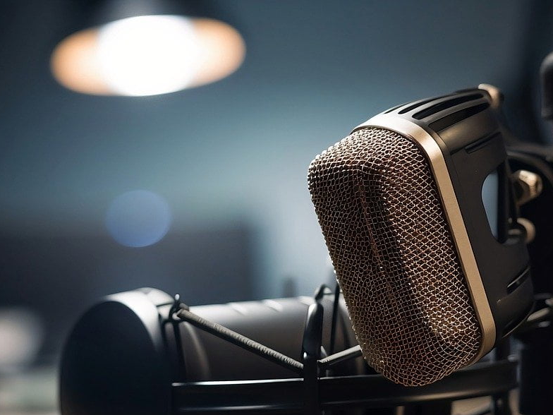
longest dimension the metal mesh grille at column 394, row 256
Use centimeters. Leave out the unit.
10.4
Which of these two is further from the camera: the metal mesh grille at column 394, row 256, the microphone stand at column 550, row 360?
microphone stand
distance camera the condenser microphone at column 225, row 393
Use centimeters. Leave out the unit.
69.3
